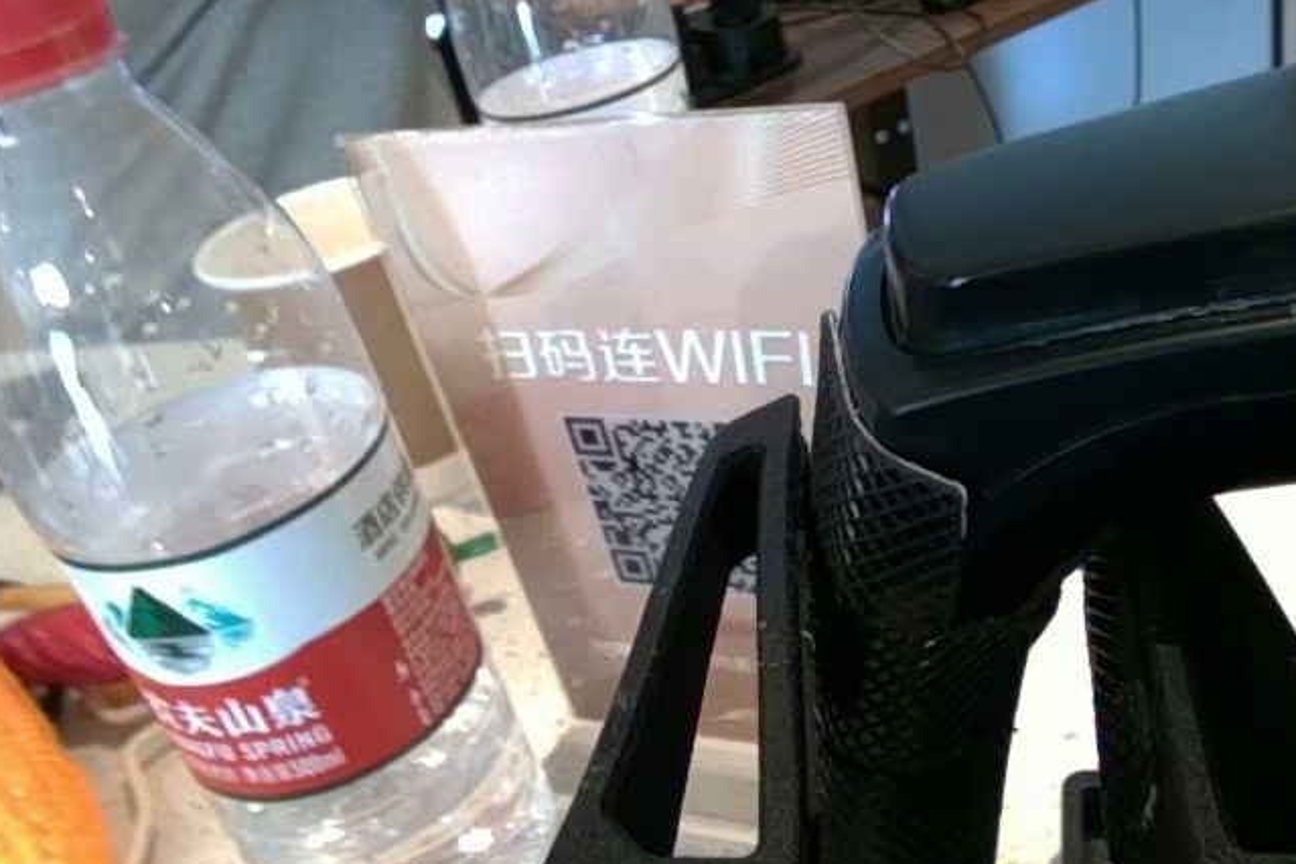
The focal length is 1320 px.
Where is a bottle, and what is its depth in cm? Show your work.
Pixel: (187, 437)
Endpoints: (24, 519), (367, 366)
Span in pixels = √((367 - 24)² + (519 - 366)²) = 376 px
Physical span ≈ 6.1 cm
Depth = focal length · physical span / span in pixels = 1320 · 6.1 / 376 = 21.4 cm
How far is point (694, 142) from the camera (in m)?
0.22
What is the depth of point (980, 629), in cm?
11.6
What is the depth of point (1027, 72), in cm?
159.1
